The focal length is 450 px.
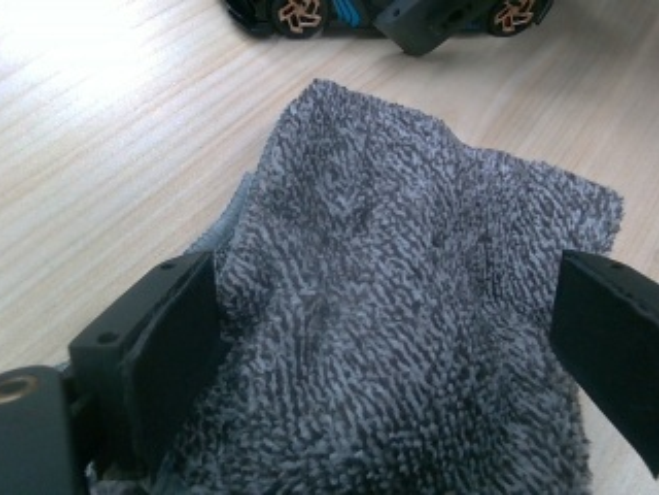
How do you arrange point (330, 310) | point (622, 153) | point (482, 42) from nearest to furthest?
point (330, 310) → point (622, 153) → point (482, 42)

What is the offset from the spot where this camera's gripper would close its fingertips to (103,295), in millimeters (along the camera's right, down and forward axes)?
(-77, 7, 15)

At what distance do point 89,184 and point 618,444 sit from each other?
169 mm

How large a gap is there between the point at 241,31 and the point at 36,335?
13.4 centimetres

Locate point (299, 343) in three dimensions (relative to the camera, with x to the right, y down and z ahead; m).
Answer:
(-0.005, 0.017, 0.082)

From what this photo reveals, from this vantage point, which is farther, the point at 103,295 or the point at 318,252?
the point at 103,295

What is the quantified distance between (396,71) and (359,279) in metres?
0.118

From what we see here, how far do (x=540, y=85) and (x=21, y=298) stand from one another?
0.197 metres

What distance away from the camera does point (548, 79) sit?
181 mm

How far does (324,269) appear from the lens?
94mm

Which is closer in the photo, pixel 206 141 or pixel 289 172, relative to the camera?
pixel 289 172

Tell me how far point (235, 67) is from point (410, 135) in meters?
0.091

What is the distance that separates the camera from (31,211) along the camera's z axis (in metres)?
0.138

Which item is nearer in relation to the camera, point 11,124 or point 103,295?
point 103,295

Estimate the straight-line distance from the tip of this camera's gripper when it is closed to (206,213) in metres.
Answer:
0.062

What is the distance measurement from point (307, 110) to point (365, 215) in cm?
3.5

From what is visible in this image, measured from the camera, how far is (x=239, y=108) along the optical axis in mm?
163

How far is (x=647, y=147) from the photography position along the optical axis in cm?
16.8

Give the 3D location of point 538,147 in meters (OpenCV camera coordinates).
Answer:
(0.078, -0.037, 0.164)

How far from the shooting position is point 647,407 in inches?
2.58

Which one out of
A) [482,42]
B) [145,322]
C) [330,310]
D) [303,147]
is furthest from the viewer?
[482,42]

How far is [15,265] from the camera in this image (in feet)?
0.425

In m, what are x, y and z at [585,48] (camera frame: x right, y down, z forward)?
(0.113, -0.088, 0.192)

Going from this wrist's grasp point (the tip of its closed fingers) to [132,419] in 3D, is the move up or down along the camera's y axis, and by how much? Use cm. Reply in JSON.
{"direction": "down", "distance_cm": 1.7}

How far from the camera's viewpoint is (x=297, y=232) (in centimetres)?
9.7

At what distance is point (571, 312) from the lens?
82mm

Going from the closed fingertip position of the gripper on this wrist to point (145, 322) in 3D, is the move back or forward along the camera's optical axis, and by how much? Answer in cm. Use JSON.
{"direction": "back", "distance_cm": 4.6}
